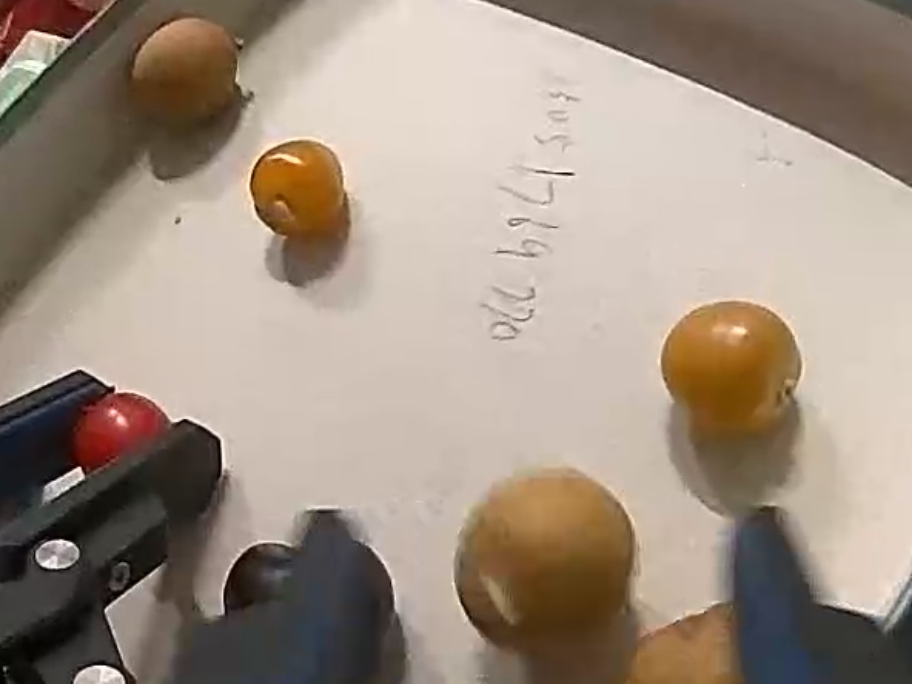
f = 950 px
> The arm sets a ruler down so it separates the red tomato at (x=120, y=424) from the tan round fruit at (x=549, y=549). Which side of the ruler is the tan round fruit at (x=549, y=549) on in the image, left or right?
right
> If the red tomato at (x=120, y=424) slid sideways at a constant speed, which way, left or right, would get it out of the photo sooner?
left
